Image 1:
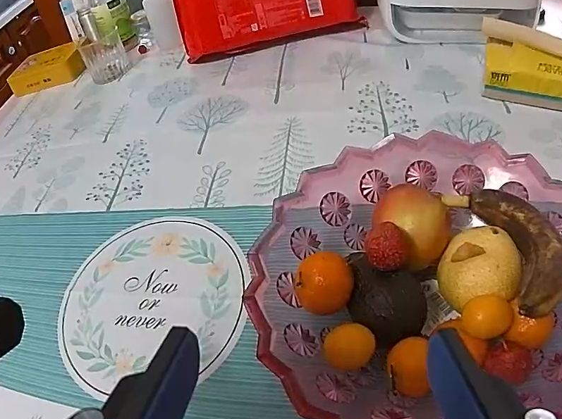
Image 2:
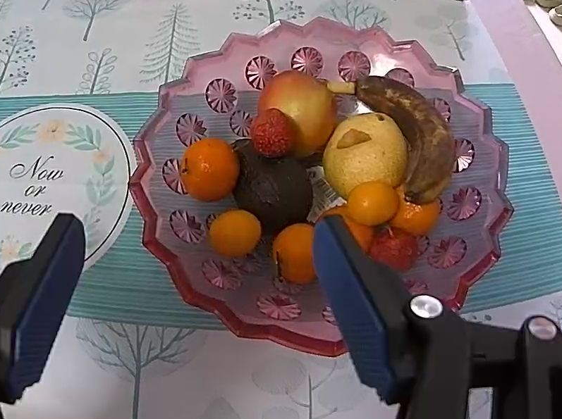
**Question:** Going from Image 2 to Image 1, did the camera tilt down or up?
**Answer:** up

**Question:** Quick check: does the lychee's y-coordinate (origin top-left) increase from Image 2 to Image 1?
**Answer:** yes

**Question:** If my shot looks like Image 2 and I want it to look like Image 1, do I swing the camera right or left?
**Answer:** left

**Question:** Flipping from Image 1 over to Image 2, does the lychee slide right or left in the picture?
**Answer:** left

